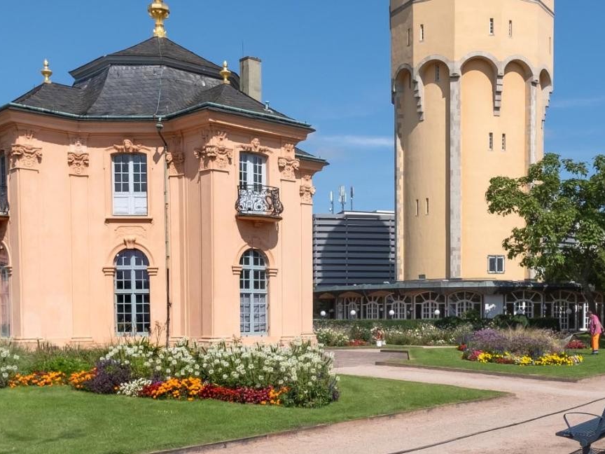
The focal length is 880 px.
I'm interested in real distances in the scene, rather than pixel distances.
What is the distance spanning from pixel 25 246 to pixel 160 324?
399 cm

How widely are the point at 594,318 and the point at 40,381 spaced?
18.0m

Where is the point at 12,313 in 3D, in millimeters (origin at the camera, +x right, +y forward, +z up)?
(-7565, 23822, -2272)

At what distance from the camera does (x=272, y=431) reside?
43.2ft

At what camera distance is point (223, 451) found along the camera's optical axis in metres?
12.2

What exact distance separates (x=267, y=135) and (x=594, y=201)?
2023 cm

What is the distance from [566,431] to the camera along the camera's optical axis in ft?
34.5

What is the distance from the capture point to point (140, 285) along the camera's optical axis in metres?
24.2

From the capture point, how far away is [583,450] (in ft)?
33.2

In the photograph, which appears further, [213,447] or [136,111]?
[136,111]

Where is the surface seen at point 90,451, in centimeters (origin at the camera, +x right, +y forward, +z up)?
(-275, 1177, -293)

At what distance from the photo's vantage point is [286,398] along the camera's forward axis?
15494 mm

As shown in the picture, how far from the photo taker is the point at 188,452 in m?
11.9

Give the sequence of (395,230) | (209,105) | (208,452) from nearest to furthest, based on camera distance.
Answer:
(208,452)
(209,105)
(395,230)

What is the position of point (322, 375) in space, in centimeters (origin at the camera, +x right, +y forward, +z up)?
(39, 1617, -273)

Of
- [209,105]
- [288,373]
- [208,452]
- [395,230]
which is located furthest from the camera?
[395,230]

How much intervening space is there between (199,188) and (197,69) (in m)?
5.12

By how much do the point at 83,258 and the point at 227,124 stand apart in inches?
208

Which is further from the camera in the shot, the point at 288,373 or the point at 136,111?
the point at 136,111

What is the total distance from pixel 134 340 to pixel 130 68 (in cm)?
837

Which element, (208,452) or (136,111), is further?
(136,111)

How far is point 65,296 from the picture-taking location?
925 inches

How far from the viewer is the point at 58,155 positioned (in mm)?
23572
